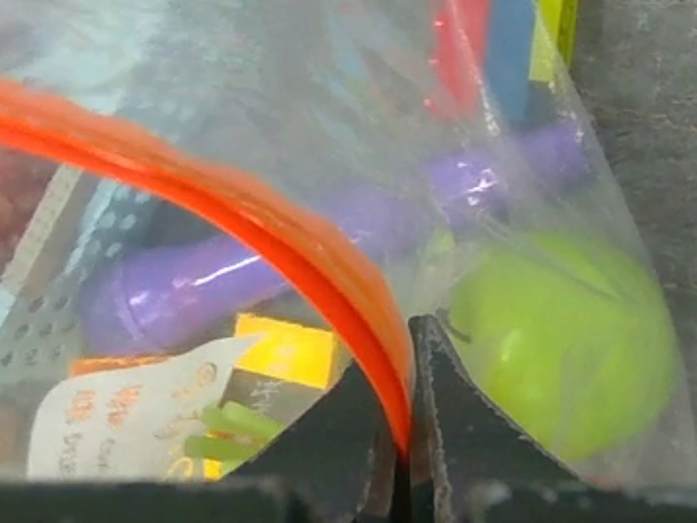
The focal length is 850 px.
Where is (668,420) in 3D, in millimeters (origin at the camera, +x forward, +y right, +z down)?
(302, 118, 58)

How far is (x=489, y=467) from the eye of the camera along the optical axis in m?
0.08

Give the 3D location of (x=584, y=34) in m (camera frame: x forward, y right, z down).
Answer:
(0.342, 0.099, -0.095)

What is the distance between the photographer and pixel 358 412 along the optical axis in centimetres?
9.9

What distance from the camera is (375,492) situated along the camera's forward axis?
76mm

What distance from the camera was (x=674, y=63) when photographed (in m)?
0.33

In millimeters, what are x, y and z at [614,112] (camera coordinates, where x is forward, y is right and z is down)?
(335, 109, -61)

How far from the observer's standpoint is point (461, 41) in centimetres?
31.3

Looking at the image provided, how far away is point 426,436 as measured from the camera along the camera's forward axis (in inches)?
3.66

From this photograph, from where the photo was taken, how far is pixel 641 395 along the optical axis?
0.28 metres

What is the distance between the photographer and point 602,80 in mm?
338

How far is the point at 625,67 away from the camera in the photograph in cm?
33.4
